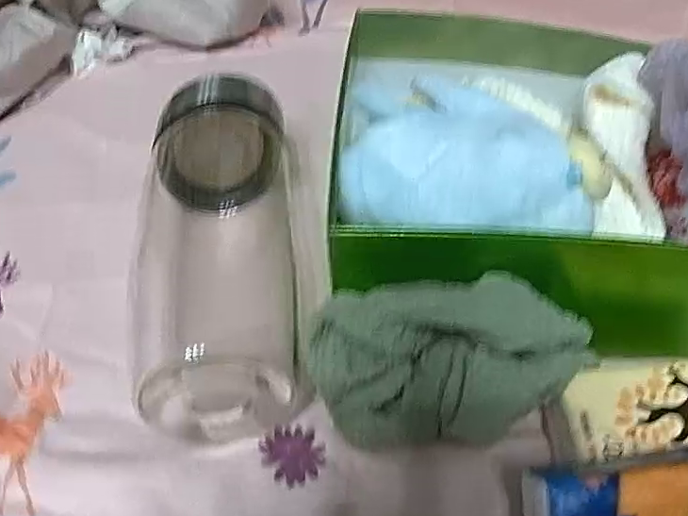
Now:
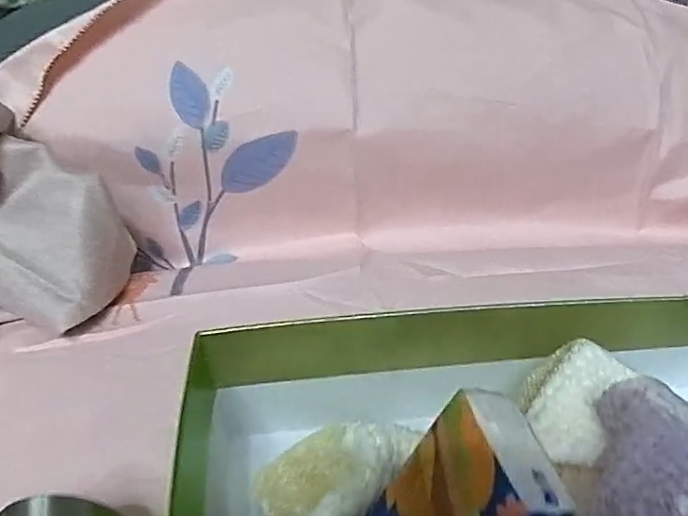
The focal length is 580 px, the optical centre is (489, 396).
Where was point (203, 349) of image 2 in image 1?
[360, 26]
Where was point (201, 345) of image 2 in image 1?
[359, 22]
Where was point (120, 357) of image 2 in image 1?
[257, 64]
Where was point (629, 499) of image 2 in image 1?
[669, 82]
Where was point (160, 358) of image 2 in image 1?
[293, 63]
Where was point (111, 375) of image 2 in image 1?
[250, 72]
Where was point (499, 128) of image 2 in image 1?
out of view
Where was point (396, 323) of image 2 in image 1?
[504, 26]
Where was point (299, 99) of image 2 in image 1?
out of view
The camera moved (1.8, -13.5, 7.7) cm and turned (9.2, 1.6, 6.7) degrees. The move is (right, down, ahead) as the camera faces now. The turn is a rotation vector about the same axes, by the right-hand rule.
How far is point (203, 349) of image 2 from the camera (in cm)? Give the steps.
Same point in image 1: (360, 26)
Lens distortion: too large to triangulate
Estimated depth ≈ 22.2 cm
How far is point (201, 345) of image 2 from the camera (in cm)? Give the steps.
Same point in image 1: (359, 22)
Lens distortion: too large to triangulate
Estimated depth ≈ 22.0 cm
